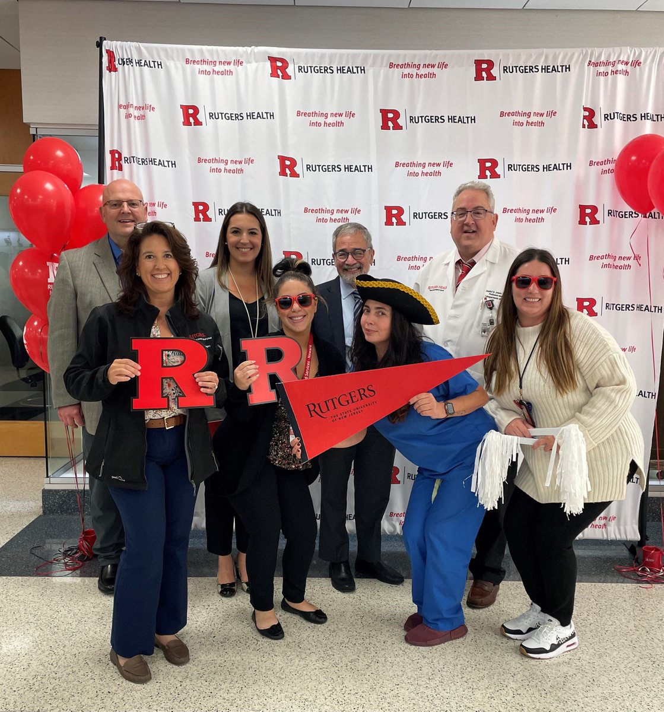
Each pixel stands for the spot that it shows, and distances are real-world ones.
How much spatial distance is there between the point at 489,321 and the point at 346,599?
1.60m

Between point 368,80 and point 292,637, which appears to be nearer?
point 292,637

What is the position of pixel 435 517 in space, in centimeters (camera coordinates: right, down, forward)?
(44, 69, 240)

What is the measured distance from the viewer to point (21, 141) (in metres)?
5.09

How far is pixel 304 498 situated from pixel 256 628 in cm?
67

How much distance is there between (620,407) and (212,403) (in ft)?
5.04

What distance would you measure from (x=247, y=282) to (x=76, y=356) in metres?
0.93

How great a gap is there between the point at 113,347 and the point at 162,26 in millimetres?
3176

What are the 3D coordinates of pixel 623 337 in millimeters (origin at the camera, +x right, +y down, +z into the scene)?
(1819, -113, 3484)

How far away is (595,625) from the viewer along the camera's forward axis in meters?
2.66

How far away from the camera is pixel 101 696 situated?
6.92ft

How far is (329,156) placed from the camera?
3.47 metres

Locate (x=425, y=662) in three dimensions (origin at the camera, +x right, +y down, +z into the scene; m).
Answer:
(0.39, 1.28, 2.34)

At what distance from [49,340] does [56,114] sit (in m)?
2.29

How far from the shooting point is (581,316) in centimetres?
225

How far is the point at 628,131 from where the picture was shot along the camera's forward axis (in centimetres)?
341

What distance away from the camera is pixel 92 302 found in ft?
9.01

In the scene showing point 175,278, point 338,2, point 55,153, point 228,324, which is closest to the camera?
point 175,278

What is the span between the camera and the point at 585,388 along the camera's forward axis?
87.3 inches

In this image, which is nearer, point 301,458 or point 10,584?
point 301,458

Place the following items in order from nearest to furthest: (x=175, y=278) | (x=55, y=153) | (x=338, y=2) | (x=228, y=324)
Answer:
(x=175, y=278), (x=228, y=324), (x=55, y=153), (x=338, y=2)

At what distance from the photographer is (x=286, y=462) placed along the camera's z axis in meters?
2.39
